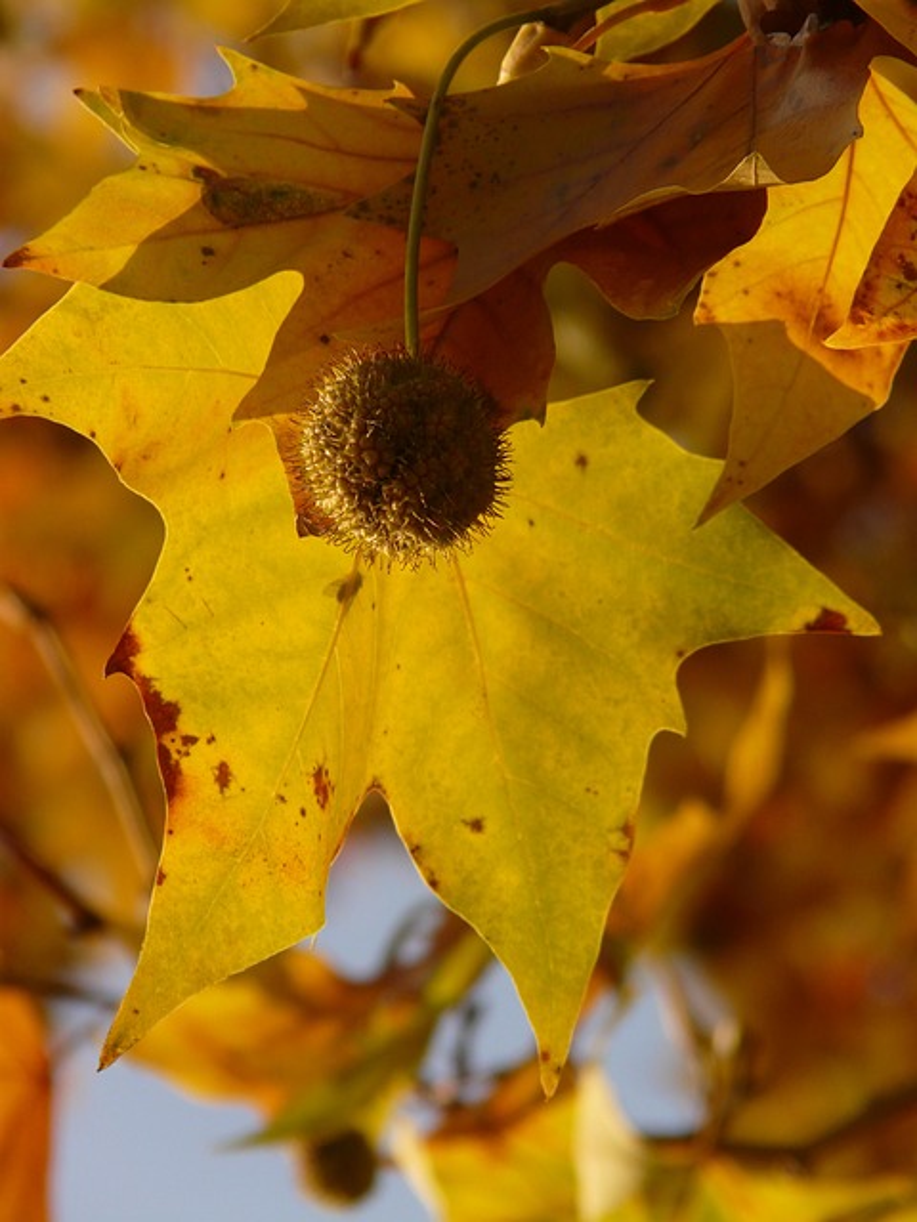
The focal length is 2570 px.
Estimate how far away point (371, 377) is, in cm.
33.8
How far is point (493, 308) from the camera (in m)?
0.355
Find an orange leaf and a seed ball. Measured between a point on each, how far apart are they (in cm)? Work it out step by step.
Orange leaf: pixel (629, 142), depth ≈ 33.5 cm
Seed ball: pixel (402, 455), depth ≈ 34.1 cm
Gap across the image ≈ 5.0 cm
Depth gap = 34.1 - 33.5 = 0.6 cm
Total distance = sqrt(gap across the image^2 + depth gap^2) = sqrt(5.0^2 + 0.6^2) = 5.0 cm
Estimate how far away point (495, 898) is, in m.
0.358
